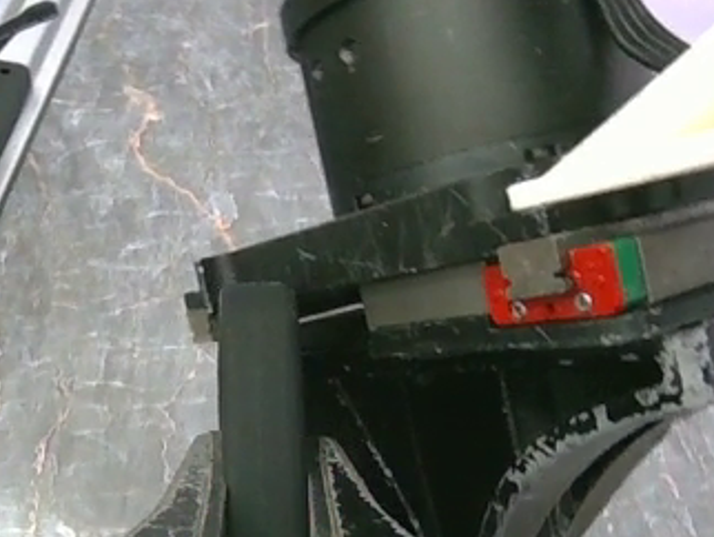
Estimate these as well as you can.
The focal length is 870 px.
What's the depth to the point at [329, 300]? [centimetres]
14.6 cm
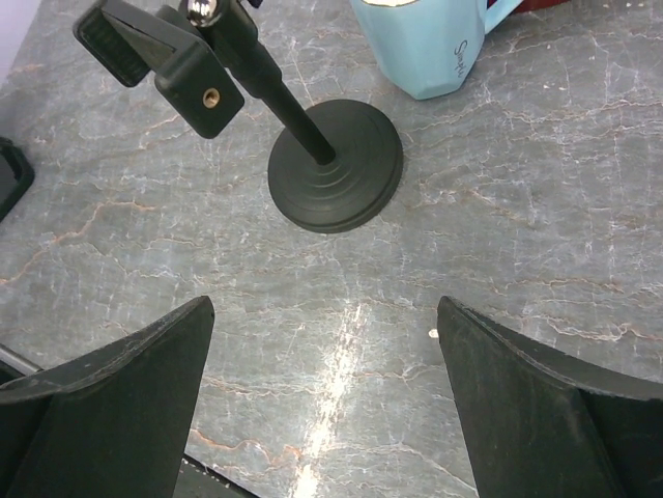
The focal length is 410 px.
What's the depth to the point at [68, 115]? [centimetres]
48.0 cm
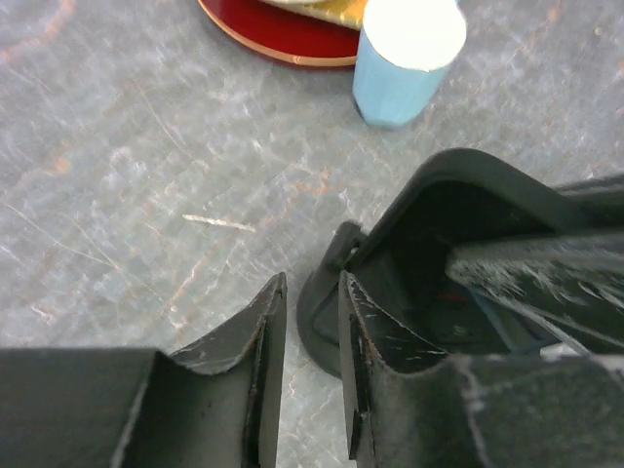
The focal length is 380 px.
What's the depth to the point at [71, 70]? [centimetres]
39.8 cm
